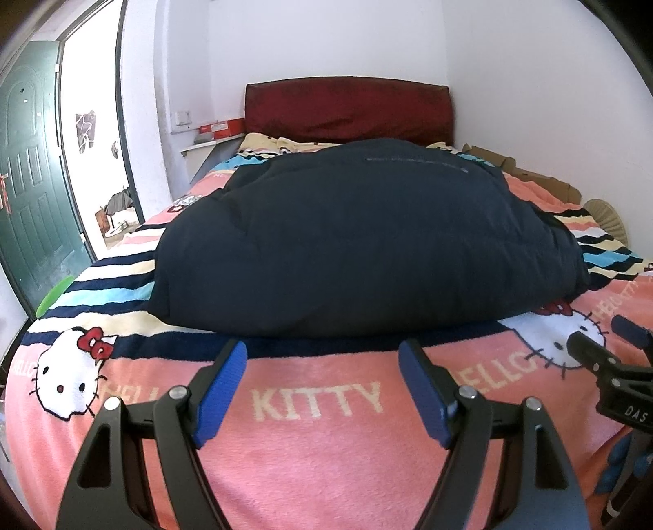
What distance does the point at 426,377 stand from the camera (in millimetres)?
79

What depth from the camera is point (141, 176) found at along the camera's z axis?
1.05 m

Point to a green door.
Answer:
(33,196)

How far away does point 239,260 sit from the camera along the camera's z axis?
171 millimetres

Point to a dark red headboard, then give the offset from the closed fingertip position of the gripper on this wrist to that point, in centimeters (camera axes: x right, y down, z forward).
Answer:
[347, 108], offset (16.3, -112.5, 125.0)

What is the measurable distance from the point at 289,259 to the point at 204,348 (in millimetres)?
116

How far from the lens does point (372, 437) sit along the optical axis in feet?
0.43

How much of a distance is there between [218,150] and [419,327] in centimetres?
155.0

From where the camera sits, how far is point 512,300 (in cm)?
18.3

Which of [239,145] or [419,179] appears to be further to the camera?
[239,145]

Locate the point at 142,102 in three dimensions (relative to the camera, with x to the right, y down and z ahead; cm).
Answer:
(-94.1, -89.9, 80.6)

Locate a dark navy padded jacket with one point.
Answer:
[359,237]

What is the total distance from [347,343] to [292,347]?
47mm

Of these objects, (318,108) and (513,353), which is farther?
(318,108)

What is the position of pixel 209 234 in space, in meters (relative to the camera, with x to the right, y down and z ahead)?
(-0.086, -0.030, 0.176)

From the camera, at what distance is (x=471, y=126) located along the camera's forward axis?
122.4 centimetres

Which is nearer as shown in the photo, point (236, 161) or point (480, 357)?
point (480, 357)

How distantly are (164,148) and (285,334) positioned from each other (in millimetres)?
1356

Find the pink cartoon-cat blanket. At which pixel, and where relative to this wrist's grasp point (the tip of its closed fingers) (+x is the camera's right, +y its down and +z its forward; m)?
(318,457), offset (-0.002, 0.076, -0.008)

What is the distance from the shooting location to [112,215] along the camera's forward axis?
186.4 cm

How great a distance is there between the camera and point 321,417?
5.78 inches
